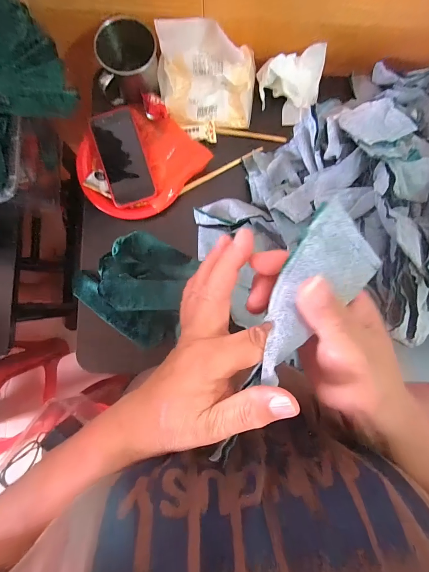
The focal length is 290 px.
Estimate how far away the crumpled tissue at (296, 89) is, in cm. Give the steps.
Edge pixels: (290, 53), (290, 126)
Actual size ≈ 11.7 cm
Apparent size = 126 − 53 = 73 px
Depth = focal length × actual size / apparent size = 290 × 11.7 / 73 = 46.5 cm
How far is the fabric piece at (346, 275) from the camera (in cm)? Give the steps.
Edge pixels: (367, 241), (261, 384)
Actual size ≈ 10.8 cm
Apparent size = √((367 − 261)² + (384 − 241)²) = 178 px
Depth = focal length × actual size / apparent size = 290 × 10.8 / 178 = 17.6 cm
